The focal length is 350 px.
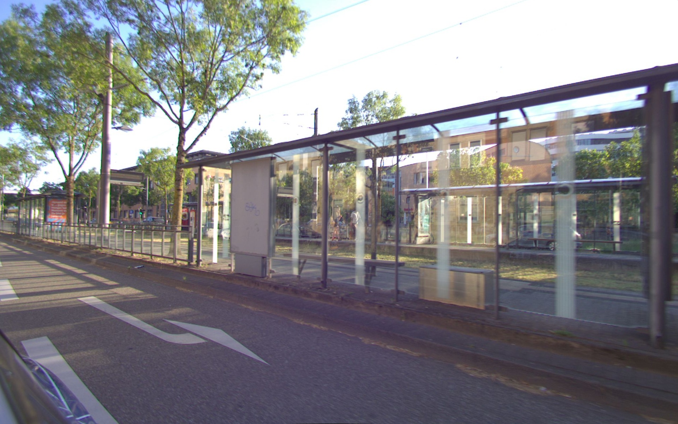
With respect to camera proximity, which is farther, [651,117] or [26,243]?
[26,243]

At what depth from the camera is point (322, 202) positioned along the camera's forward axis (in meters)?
5.63

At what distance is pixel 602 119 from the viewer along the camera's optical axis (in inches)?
181

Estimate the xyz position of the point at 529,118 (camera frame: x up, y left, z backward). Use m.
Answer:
(1.30, -2.82, -5.08)

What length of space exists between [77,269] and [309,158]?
7632 millimetres

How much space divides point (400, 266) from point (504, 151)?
7.41m

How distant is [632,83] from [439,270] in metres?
7.36

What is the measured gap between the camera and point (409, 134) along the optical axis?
4815 millimetres

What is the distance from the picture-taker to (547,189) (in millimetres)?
14245

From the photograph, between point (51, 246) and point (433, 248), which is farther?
point (51, 246)

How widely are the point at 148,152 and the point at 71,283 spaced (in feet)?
101

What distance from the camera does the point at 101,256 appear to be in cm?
1190

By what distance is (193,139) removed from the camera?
1064 centimetres

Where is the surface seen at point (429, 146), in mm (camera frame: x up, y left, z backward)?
(1102, -1686, -6209)

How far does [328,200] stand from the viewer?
5661 mm

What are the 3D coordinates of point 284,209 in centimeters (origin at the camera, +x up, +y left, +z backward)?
(23, 778, -5553)

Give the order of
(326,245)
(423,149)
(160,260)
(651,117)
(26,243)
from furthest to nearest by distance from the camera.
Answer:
1. (26,243)
2. (160,260)
3. (423,149)
4. (326,245)
5. (651,117)

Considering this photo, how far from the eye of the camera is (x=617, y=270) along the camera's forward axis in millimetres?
10291

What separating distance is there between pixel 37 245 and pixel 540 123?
2163 cm

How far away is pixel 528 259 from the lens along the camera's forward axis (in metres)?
12.0

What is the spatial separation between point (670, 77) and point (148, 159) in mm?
37148

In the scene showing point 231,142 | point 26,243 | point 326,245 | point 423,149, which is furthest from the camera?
point 231,142
